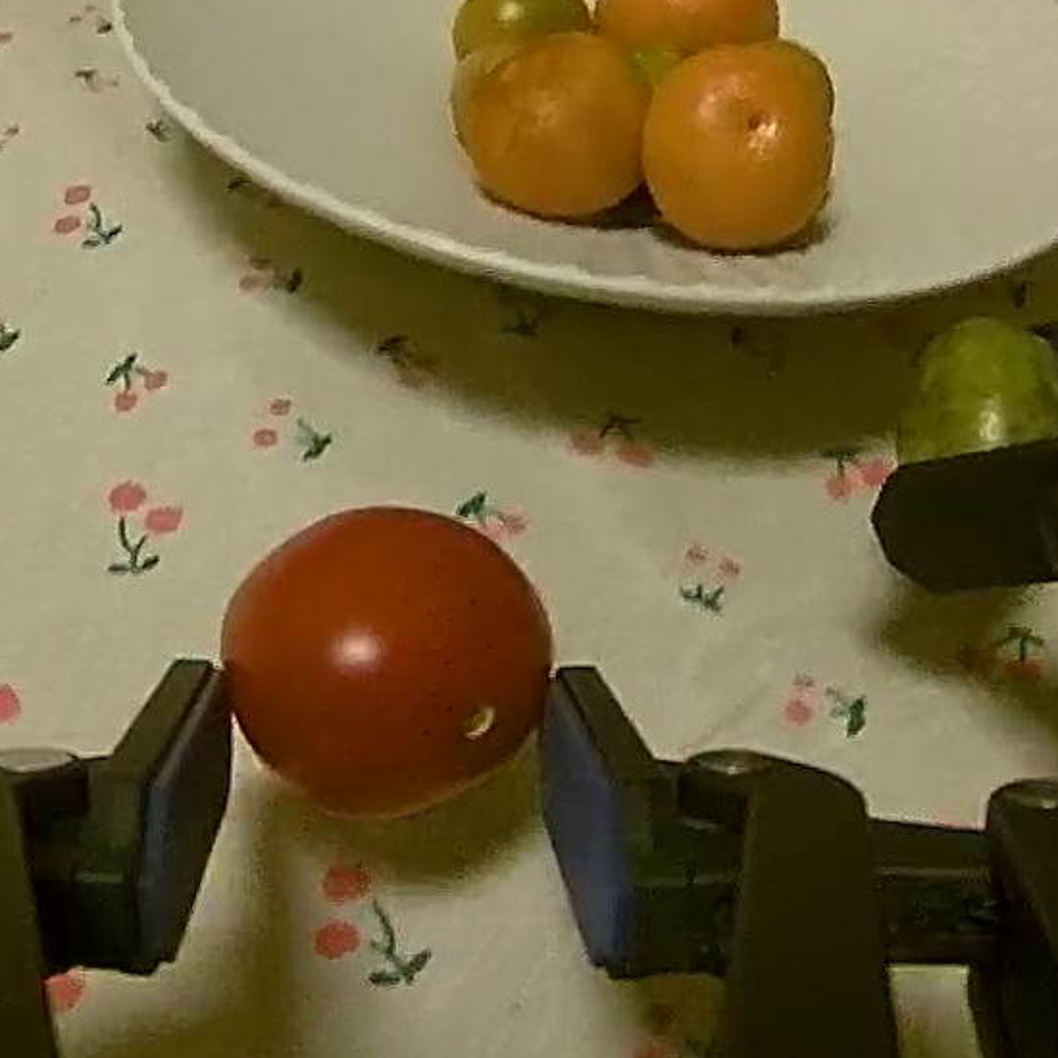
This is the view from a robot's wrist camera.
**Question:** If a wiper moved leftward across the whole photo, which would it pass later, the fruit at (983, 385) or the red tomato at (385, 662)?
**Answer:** The red tomato.

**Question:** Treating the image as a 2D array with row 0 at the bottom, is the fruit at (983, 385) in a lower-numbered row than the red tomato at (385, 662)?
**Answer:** No.

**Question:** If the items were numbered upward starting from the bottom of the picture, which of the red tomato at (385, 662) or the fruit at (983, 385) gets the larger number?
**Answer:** The fruit.

